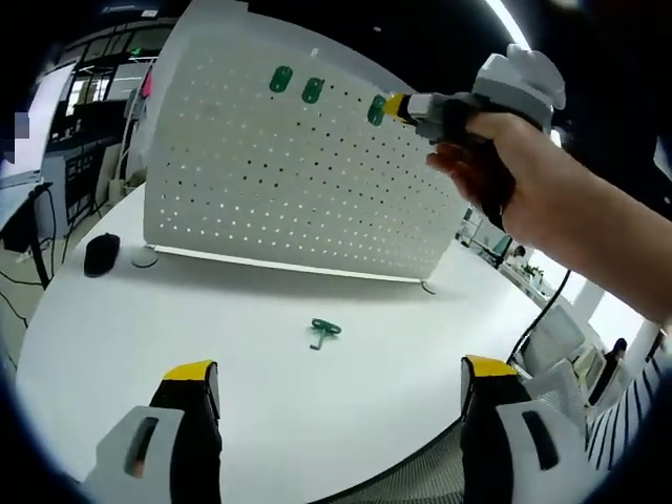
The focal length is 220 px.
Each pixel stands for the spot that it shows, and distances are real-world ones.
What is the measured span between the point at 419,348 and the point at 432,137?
0.339m

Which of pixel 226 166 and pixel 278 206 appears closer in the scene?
pixel 226 166

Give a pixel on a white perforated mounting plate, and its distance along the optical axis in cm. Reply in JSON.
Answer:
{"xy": [294, 179], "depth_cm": 33.5}

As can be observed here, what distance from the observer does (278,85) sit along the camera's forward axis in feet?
0.789

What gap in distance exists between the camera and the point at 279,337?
0.899 feet

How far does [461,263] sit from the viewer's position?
3.702ft

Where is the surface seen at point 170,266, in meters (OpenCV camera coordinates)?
(-0.271, 0.012, 0.287)

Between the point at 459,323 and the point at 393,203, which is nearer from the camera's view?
the point at 393,203

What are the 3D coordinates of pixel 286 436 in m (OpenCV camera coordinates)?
(-0.050, 0.172, 0.161)

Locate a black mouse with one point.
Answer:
(101,254)

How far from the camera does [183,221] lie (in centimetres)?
29.4

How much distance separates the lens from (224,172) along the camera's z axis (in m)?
0.285

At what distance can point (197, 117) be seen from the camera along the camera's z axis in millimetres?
221

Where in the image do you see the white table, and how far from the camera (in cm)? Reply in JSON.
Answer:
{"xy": [263, 368], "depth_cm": 22.3}

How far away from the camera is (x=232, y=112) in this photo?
240 millimetres

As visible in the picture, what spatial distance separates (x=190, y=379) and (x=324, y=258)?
1.254 feet

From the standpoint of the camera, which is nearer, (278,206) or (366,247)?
(278,206)

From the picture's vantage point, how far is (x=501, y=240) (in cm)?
173.4

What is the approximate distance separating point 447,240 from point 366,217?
295 mm

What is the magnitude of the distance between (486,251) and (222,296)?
7.236 feet
